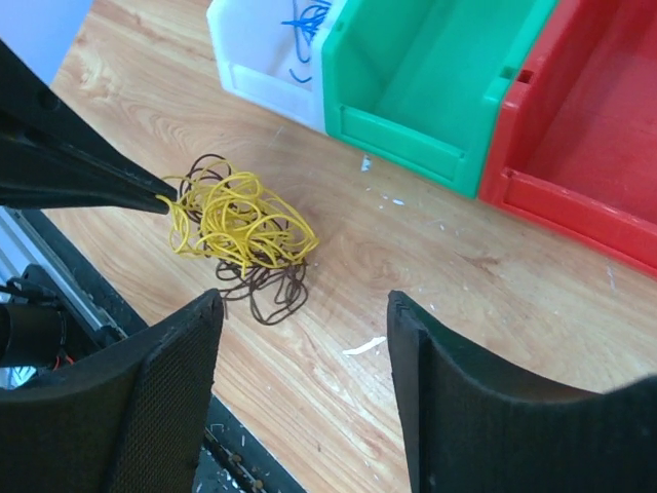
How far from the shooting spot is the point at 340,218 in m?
0.34

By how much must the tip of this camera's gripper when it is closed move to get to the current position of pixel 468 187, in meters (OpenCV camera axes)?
(0.092, -0.054, 0.117)

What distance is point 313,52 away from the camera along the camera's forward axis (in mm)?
288

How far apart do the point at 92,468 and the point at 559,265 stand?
0.27 metres

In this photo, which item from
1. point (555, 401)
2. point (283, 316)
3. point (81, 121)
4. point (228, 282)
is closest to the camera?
point (555, 401)

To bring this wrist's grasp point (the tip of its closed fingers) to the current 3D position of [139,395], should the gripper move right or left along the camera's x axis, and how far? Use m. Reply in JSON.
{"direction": "left", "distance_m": 0.027}

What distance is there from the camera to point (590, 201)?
8.96 inches

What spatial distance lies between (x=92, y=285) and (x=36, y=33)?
1.157 ft

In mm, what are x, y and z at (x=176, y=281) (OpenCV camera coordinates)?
(-142, 33, 410)

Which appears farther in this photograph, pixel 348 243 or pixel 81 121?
pixel 348 243

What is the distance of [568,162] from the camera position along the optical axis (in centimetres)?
27.4

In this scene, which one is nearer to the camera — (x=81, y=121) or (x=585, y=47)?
(x=81, y=121)

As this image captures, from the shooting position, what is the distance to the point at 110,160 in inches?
7.83

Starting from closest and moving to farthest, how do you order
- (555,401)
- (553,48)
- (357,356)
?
1. (555,401)
2. (553,48)
3. (357,356)

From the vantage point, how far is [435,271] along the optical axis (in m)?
0.30

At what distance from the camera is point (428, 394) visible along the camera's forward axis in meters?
0.09

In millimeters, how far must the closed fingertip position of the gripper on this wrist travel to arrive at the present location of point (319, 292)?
191

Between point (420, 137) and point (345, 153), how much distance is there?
0.09m

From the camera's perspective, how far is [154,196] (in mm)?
223

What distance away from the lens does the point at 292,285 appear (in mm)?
351

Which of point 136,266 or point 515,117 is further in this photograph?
point 136,266

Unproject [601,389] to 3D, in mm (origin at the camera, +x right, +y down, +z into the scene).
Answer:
(153, 80, 248)

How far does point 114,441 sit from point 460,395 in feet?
0.18

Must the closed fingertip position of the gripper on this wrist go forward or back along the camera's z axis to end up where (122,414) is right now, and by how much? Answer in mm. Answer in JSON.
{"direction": "back", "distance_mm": 76}

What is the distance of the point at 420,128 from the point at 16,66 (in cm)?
24.8

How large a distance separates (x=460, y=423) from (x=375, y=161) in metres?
0.28

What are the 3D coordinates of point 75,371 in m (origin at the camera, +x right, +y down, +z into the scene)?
(-0.046, 0.023, 0.080)
